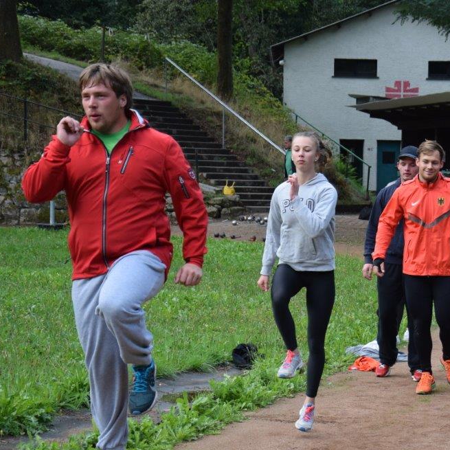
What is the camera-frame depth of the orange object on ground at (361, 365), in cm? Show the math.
Opposite edges: (348, 369), (379, 362)
Actual size across the line of sight: about 30.9 cm
Size in the image = sqrt((379 - 348)^2 + (369 - 362)^2) = 32 px
Focal length: about 880 px
Distance from the camera = focal length * actual size / size in the image = 880 * 30.9 / 32 = 849.8 cm
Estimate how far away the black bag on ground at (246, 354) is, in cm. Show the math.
Opposite edges: (231, 354), (257, 354)
Actual size across the line of sight: about 25.1 cm
Size in the image = 257 - 231 = 26 px
Distance from the camera = focal length * actual size / size in the image = 880 * 25.1 / 26 = 849.5 cm
